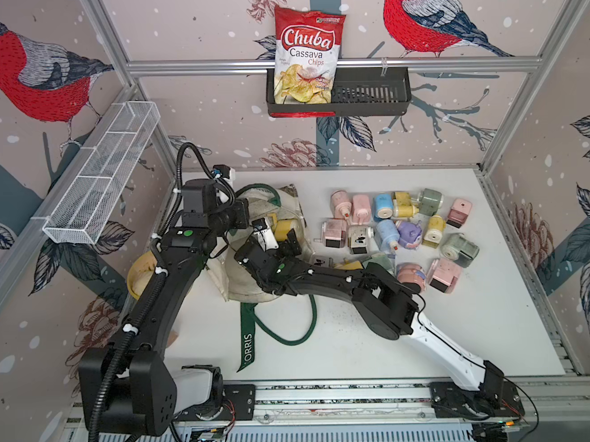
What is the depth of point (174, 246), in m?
0.556
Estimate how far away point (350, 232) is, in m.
0.999
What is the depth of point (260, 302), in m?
0.888
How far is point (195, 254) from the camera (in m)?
0.549
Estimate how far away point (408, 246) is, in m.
0.981
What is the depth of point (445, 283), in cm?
88.5
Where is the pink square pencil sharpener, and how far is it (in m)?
(458, 211), 1.034 m
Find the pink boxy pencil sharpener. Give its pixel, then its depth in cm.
(445, 275), 89.8 cm
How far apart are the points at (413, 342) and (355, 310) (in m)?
0.129
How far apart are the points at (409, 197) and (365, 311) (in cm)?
57.9
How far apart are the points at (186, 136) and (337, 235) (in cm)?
65.5
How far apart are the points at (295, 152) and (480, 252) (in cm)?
70.5
